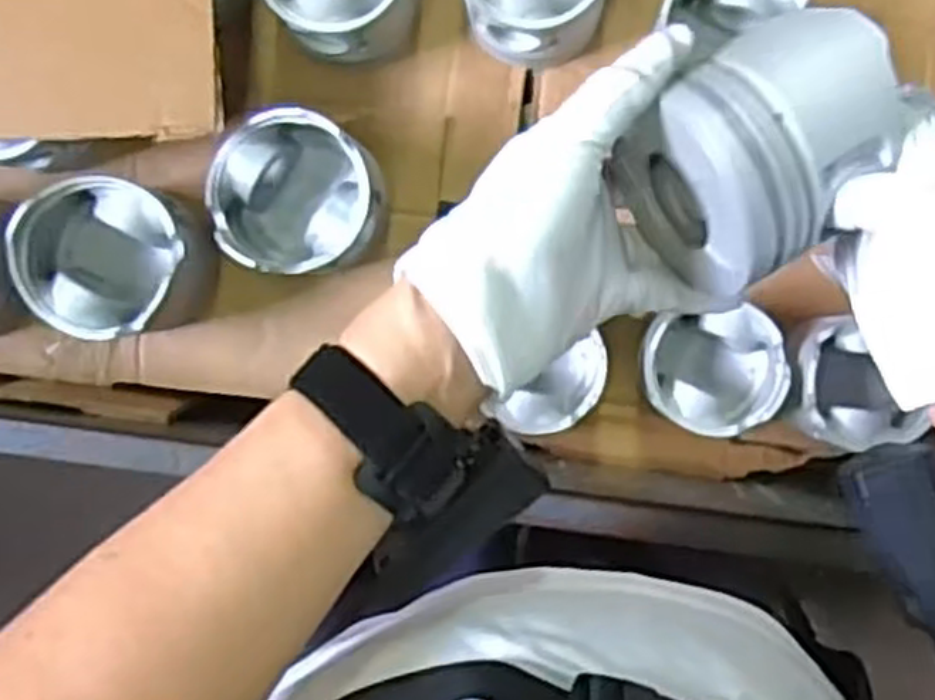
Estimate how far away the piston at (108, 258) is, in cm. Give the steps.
Endpoints: (3, 258), (219, 258)
True size ≈ 13.0 cm
Size in pixels = 219 − 3 = 216 px
Focal length ≈ 1040 px
Distance = focal length × true size / size in pixels = 1040 × 13.0 / 216 = 62.6 cm
